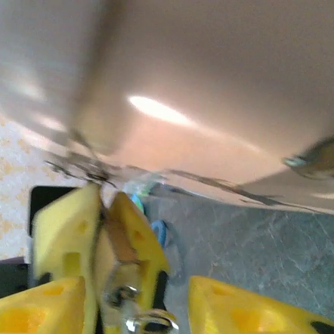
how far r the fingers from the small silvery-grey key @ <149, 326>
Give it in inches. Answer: approx. 1.9 in
